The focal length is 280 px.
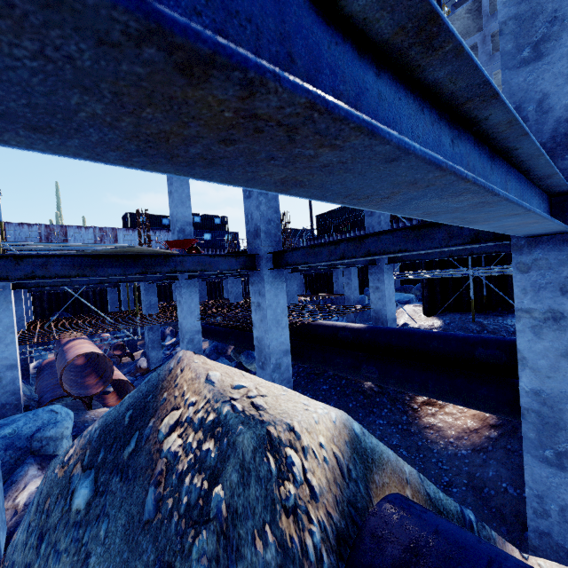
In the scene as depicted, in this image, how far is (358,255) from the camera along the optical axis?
187 inches

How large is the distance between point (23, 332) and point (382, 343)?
12.6 metres

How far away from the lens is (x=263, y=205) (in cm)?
639

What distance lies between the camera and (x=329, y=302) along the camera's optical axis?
83.5 feet

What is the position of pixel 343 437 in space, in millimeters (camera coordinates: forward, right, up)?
(2359, 490, -1272)

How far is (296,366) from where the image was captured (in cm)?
1059

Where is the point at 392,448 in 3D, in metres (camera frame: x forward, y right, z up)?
(6.63, 2.54, -3.84)

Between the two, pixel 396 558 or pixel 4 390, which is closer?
pixel 396 558

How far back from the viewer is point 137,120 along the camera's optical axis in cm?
38

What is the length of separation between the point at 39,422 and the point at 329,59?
776cm

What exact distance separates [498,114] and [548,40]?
2.78 meters

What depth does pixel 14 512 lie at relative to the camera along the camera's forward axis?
4.34 metres

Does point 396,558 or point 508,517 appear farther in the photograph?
point 508,517

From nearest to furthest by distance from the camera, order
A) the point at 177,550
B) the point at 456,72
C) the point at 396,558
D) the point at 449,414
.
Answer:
the point at 456,72
the point at 396,558
the point at 177,550
the point at 449,414

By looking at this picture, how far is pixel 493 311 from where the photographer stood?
10.9m

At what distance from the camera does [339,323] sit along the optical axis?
814 cm

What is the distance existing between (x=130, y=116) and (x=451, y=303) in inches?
548

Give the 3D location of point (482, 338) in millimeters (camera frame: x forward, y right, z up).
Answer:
(5434, 3795, -1044)

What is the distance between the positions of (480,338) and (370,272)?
15.7 ft

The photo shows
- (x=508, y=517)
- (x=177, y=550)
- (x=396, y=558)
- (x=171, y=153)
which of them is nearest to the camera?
(x=171, y=153)

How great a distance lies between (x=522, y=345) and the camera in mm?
2975

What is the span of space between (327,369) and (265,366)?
2177 mm

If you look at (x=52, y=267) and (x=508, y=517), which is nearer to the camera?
(x=52, y=267)
